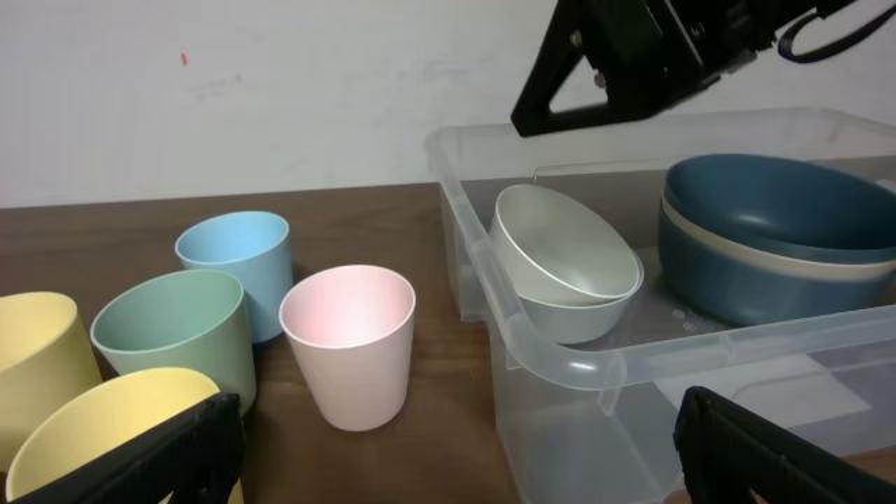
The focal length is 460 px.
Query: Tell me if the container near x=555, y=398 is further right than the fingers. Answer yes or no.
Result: Yes.
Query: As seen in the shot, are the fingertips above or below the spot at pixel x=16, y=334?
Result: Below.
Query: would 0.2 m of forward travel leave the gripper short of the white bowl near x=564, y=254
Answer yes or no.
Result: Yes.
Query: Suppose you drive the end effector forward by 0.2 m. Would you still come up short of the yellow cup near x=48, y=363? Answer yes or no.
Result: No.
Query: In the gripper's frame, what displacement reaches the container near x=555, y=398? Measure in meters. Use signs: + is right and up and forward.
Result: [0.04, -0.05, 0.05]
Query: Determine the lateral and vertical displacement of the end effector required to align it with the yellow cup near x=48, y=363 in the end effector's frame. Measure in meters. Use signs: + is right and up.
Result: [-0.21, -0.08]
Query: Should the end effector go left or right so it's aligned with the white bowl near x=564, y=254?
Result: right
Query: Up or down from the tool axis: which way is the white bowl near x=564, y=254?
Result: down
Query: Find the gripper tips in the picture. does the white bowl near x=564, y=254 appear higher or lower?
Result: Higher.
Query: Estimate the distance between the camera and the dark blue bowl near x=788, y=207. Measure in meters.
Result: 0.38
